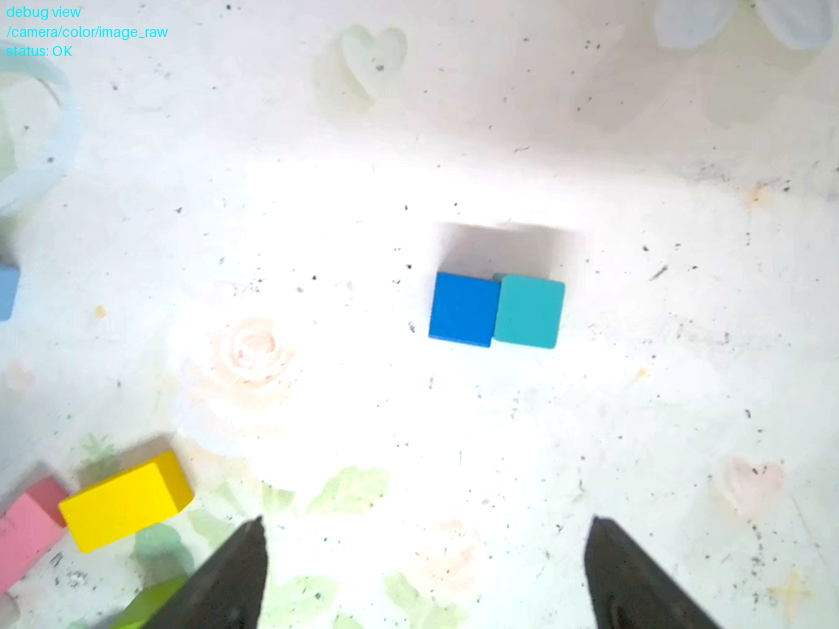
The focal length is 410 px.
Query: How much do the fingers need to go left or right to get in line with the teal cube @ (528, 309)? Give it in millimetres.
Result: 49 mm right, roughly.
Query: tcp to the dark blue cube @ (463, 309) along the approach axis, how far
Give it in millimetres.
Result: 109 mm along the approach axis.
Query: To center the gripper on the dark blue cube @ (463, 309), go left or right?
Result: Right.
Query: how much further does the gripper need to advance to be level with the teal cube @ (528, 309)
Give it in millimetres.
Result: Close to 108 mm.
